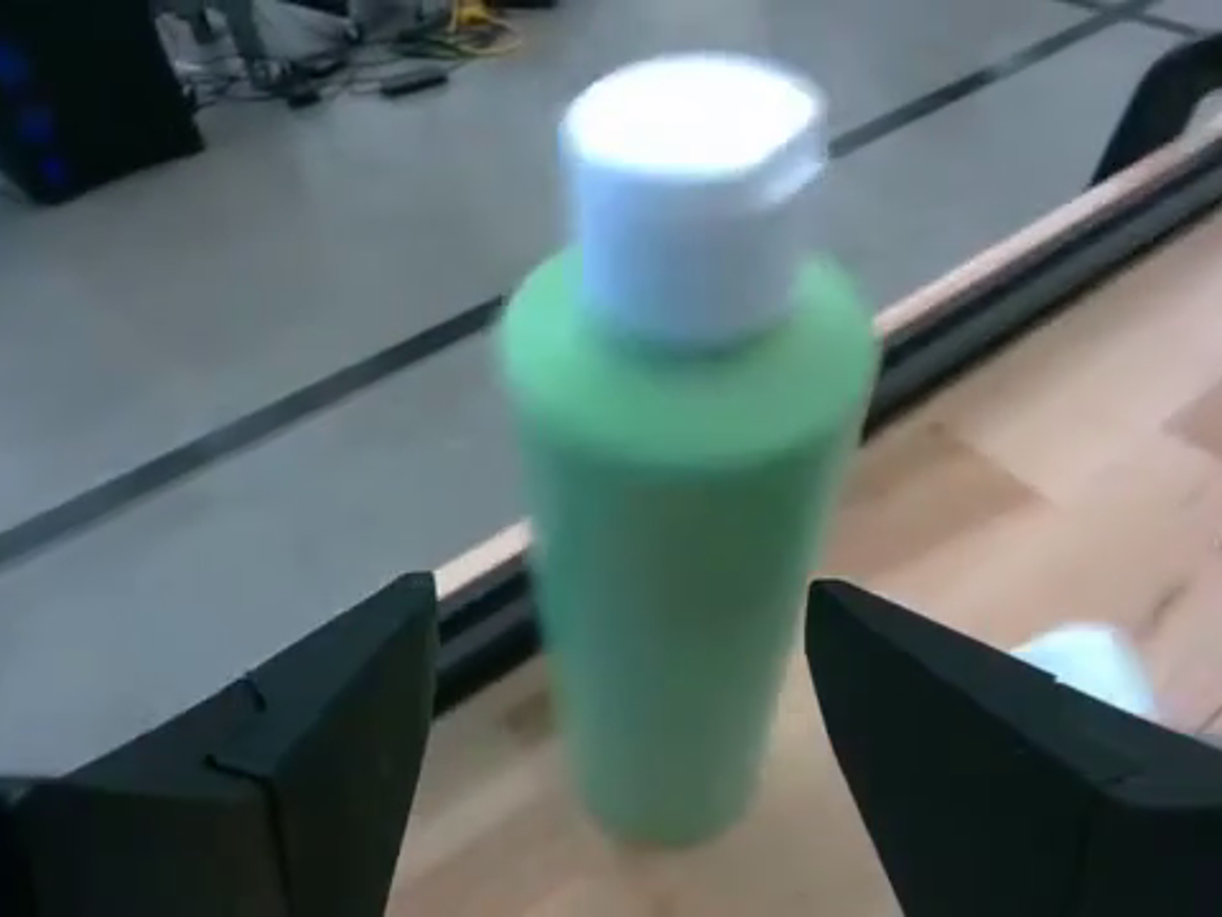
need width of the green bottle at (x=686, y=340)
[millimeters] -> It's about 44 millimeters across.
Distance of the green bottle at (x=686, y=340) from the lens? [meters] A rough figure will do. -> It's roughly 0.10 meters from the lens.
